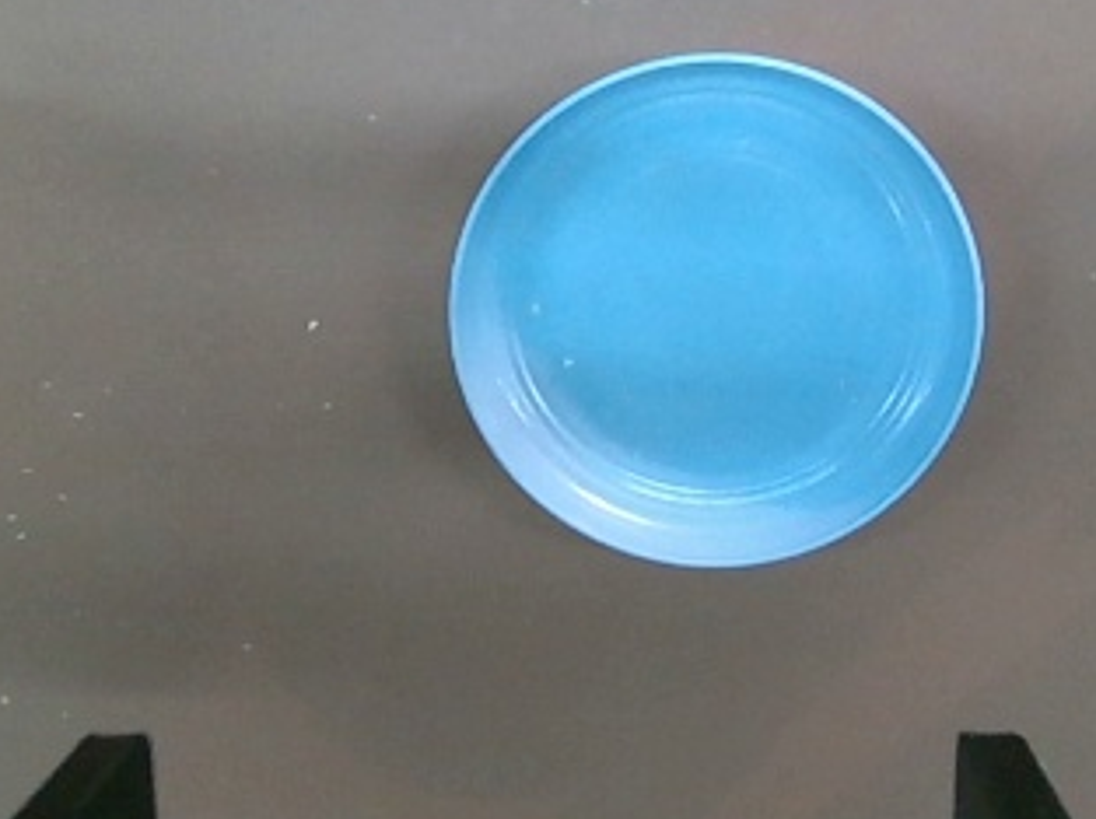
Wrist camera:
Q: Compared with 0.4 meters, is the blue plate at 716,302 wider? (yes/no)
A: no
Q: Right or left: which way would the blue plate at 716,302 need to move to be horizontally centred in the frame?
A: left
